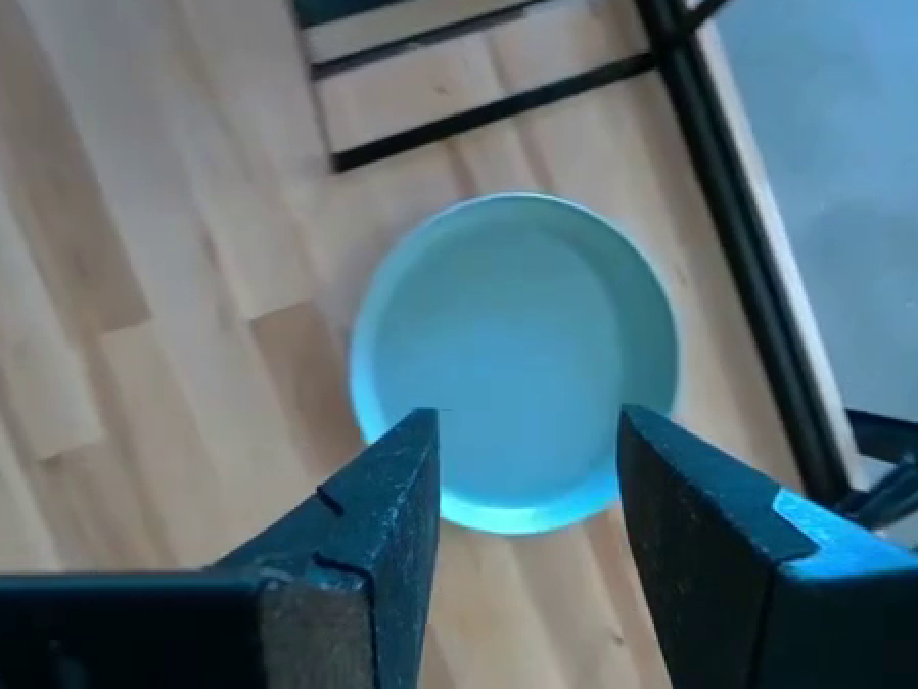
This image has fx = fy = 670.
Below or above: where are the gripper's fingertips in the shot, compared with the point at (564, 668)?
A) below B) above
B

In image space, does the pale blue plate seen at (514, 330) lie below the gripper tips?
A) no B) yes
A

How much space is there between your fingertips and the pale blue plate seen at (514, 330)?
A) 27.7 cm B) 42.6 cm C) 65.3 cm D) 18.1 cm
A

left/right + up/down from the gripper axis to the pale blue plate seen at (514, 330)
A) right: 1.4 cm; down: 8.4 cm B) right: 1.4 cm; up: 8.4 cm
A

